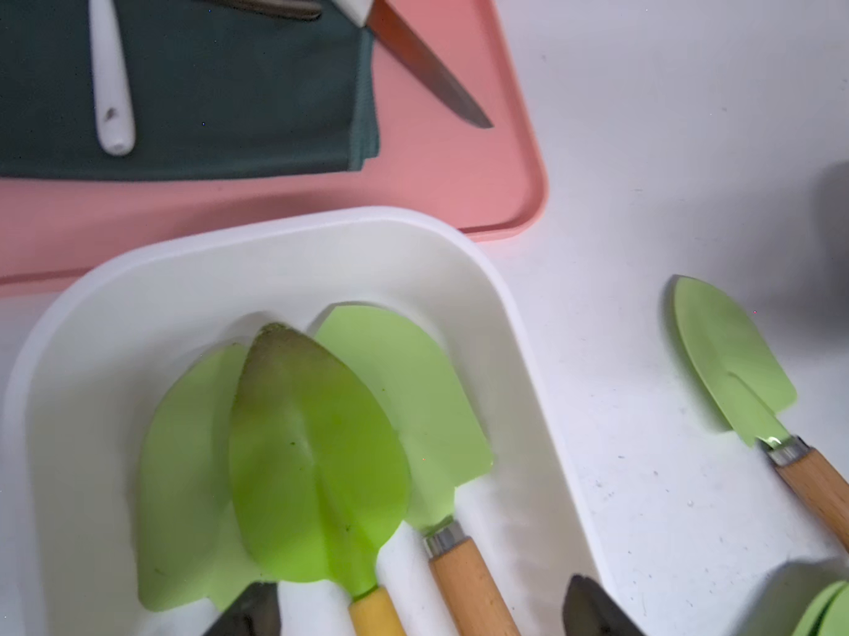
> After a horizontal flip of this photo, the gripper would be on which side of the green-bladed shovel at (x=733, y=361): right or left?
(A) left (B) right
(B)
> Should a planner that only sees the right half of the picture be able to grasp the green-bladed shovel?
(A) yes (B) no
(A)
